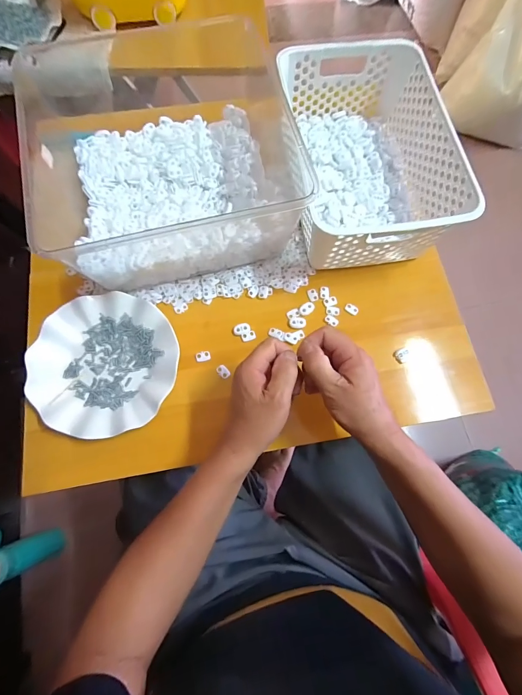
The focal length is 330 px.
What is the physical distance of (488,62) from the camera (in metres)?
1.038

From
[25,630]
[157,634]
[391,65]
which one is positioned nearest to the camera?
[157,634]

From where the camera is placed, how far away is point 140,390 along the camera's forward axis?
413mm

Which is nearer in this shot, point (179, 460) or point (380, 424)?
point (380, 424)

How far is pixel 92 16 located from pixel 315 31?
1.491 m

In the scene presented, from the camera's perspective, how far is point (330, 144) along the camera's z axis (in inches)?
20.02

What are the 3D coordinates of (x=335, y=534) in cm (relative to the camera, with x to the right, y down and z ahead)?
(10.1, 25.2, 43.9)

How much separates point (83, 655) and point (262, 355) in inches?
11.69

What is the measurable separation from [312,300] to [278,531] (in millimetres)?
336

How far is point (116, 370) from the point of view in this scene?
1.392 feet

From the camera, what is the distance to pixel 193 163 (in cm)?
48.5

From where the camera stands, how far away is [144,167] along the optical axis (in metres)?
0.483

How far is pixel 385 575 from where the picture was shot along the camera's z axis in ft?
1.332

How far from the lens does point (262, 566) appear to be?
421mm

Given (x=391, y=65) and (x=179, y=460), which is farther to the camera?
(x=391, y=65)

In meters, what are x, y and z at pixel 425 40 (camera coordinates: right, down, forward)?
(0.675, -1.264, 1.339)

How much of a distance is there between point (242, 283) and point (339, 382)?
218 mm

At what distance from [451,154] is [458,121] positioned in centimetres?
105.4

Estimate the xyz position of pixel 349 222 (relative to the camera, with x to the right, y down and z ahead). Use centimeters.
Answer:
(12.7, -17.8, 46.5)

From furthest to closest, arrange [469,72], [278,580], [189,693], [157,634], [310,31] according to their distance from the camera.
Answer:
[310,31], [469,72], [278,580], [157,634], [189,693]

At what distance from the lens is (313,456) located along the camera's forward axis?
523 millimetres

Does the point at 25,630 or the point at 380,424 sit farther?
the point at 25,630

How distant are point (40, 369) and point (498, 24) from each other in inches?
61.88
